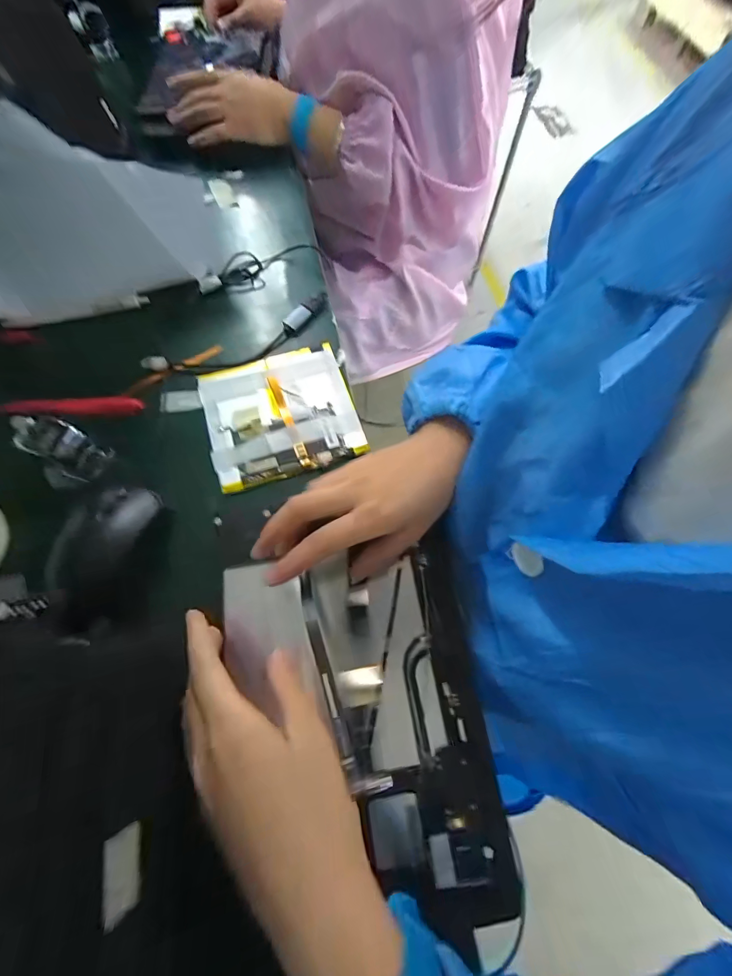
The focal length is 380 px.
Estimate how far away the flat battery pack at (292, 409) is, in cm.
34.2
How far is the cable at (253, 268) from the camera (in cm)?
41.6
